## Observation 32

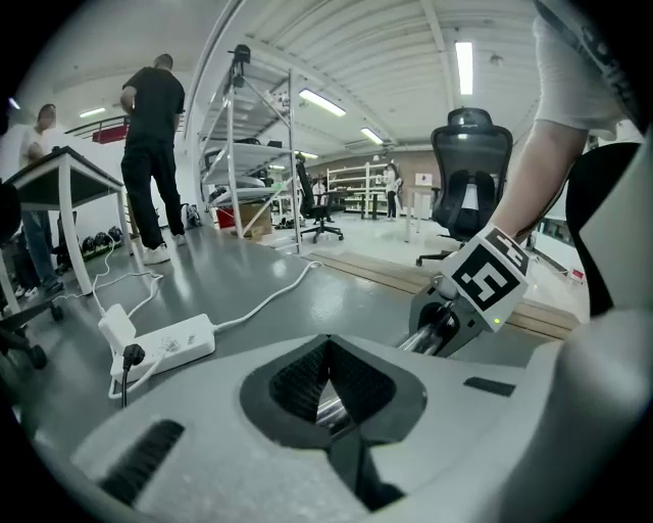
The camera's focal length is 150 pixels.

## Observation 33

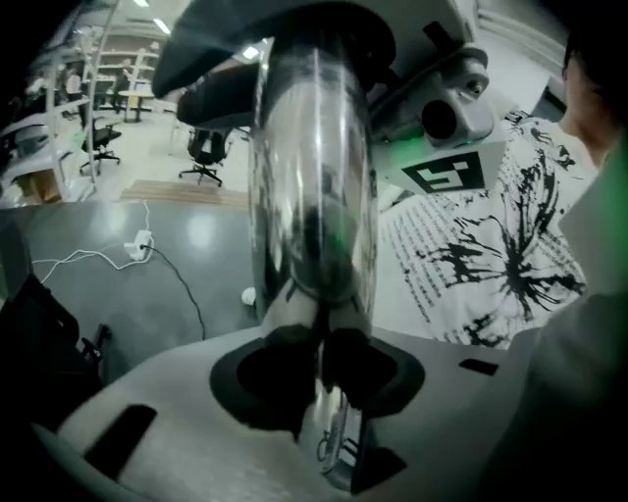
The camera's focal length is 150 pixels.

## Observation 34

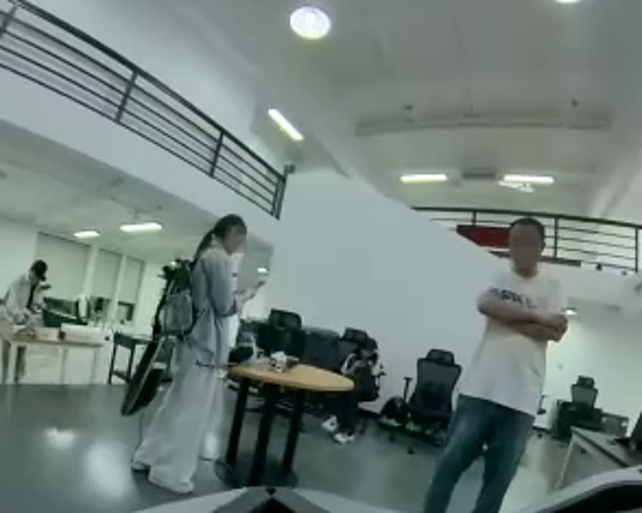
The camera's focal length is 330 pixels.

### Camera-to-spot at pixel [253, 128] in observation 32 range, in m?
1.32

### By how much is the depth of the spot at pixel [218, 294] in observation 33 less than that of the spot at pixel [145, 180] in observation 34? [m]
2.66

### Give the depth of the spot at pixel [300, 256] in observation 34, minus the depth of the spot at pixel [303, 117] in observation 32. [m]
2.03

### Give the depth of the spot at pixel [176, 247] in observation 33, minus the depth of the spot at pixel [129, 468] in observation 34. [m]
-0.63

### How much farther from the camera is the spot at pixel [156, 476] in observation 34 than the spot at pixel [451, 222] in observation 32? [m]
0.53

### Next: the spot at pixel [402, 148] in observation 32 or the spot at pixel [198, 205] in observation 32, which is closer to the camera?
spot at pixel [198, 205] in observation 32

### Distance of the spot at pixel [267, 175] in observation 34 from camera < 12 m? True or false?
True.

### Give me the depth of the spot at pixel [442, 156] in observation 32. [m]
0.77

